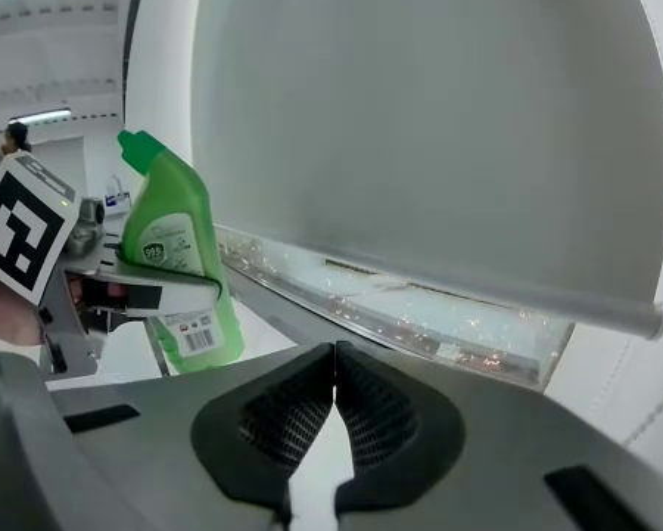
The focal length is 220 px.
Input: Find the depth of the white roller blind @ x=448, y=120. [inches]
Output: 4.5 inches.
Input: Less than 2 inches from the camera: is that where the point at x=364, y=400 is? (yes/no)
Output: No.
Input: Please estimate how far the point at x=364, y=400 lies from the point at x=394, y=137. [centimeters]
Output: 16.4 centimeters.
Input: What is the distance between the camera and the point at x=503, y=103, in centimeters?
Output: 8.9 centimeters.
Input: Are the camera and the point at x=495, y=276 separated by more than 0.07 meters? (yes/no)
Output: Yes.
